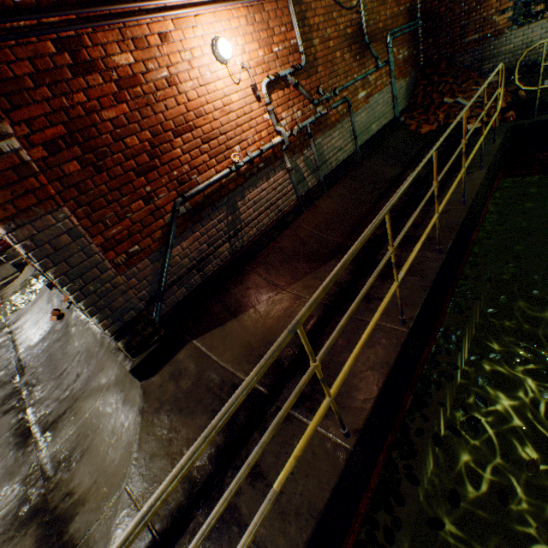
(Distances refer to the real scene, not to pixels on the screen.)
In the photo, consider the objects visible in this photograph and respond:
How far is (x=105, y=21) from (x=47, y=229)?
76.3 inches

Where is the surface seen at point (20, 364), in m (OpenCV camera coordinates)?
(-4.46, 1.59, 4.82)

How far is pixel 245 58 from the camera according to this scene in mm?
3615

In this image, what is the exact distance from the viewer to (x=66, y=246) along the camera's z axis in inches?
92.6

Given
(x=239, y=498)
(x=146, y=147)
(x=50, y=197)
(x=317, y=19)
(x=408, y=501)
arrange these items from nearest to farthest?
(x=239, y=498), (x=50, y=197), (x=146, y=147), (x=408, y=501), (x=317, y=19)

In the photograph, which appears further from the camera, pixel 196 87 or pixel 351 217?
pixel 351 217

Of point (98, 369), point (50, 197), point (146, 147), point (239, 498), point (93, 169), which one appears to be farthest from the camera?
point (98, 369)

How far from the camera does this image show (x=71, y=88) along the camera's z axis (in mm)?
2387

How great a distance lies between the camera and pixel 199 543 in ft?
3.85

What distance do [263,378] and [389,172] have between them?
4884mm

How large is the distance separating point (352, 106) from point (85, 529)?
7157 millimetres

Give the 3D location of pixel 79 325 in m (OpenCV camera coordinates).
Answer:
(-3.27, 0.87, 4.60)

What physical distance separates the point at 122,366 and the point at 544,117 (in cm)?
869

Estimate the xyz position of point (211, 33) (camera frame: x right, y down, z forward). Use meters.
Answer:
(-0.74, -2.83, 3.23)

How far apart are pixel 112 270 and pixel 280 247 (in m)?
2.29

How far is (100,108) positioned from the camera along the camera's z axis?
256 cm

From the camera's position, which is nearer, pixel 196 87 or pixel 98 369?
pixel 196 87

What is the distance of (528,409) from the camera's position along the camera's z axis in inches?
230

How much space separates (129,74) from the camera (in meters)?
2.69

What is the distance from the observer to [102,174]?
8.66 feet

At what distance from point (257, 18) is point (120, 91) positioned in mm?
2312

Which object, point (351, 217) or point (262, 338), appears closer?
point (262, 338)

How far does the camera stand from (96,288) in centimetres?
257
